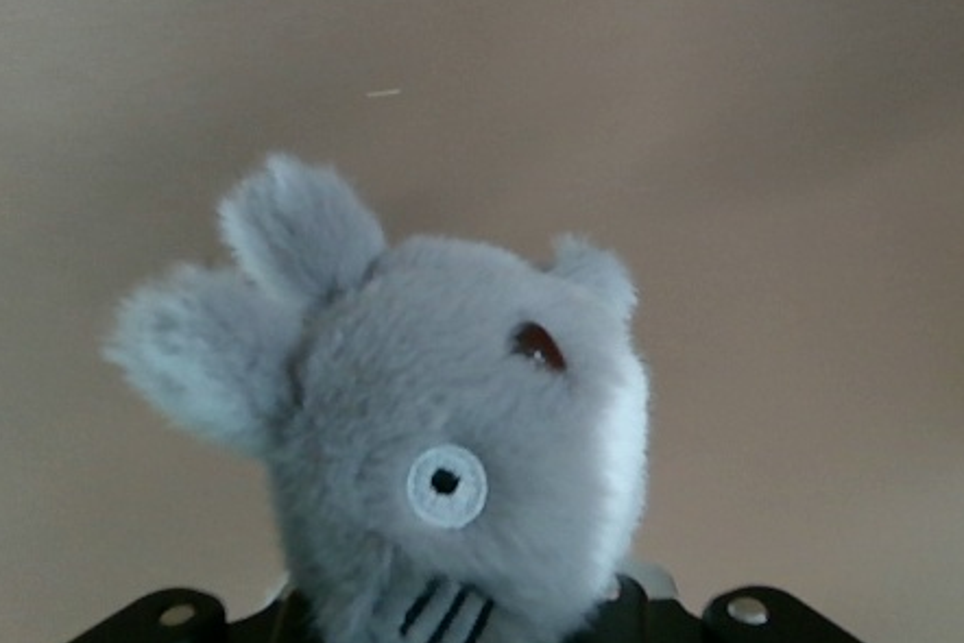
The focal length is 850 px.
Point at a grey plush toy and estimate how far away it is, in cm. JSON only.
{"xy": [437, 397], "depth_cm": 9.9}
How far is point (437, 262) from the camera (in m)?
0.12
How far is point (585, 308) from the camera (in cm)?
11.4
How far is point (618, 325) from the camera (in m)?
0.12
